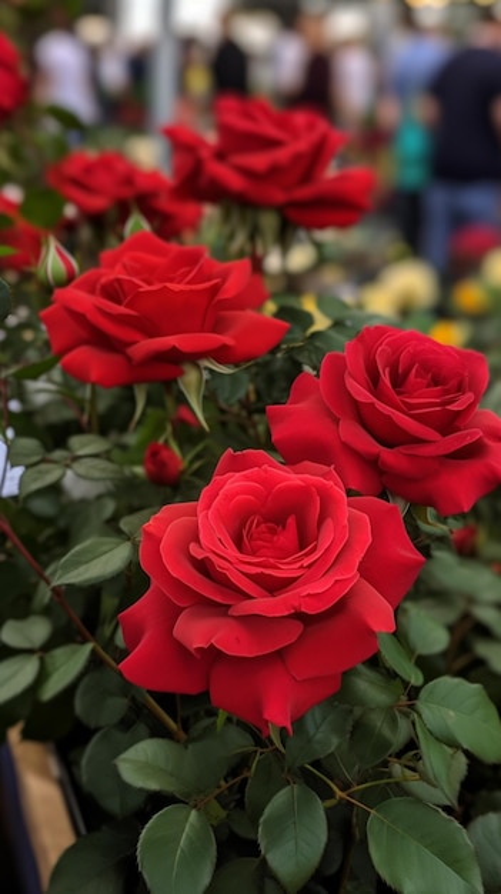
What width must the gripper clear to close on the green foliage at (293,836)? 2.4 cm
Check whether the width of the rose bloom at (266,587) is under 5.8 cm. no
